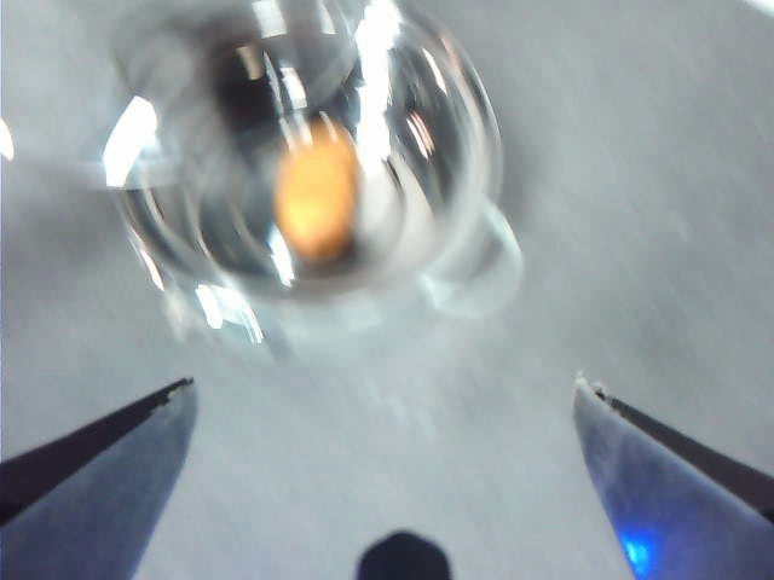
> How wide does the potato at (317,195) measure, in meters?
About 0.060 meters across.
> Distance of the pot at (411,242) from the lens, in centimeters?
The depth is 43.3 centimeters.
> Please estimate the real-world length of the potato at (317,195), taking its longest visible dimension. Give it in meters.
It's 0.114 meters long.
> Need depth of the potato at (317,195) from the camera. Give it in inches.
15.1 inches.
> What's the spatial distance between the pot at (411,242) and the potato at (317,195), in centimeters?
~8.9 centimeters
